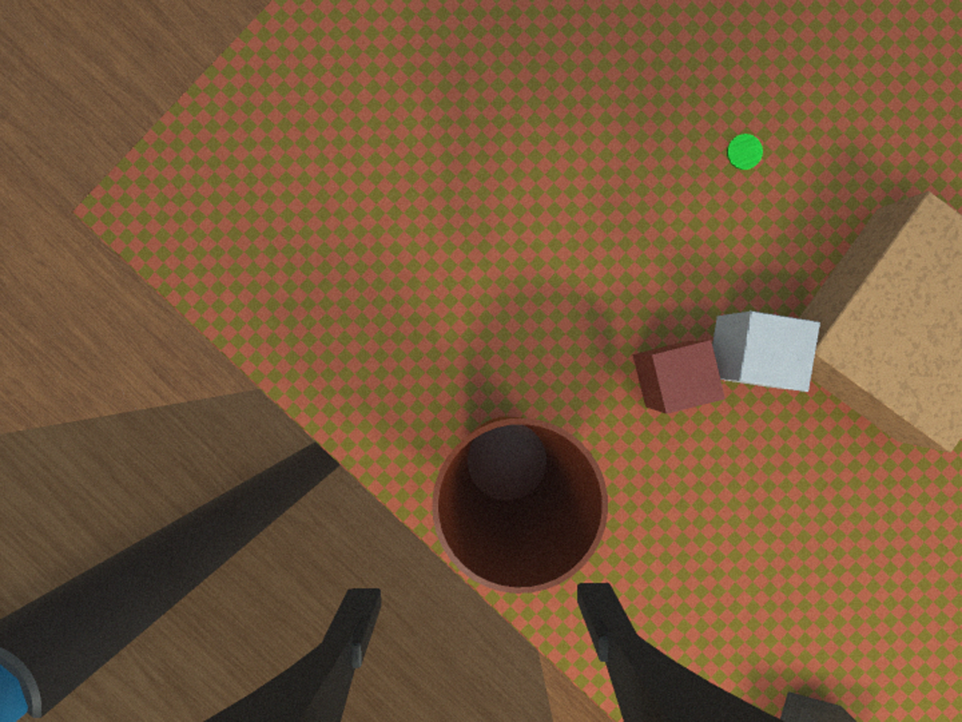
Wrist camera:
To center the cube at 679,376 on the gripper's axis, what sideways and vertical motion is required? 0.127 metres right / 0.058 metres up
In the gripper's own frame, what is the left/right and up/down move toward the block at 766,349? 0.179 metres right / 0.075 metres up
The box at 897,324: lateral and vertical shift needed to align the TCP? 0.263 metres right / 0.090 metres up
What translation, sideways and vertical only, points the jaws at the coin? 0.187 metres right / 0.211 metres up
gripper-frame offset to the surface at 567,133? 0.063 metres right / 0.224 metres up / 0.197 metres forward
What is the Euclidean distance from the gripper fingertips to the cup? around 0.178 metres
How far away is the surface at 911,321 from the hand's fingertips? around 0.325 metres
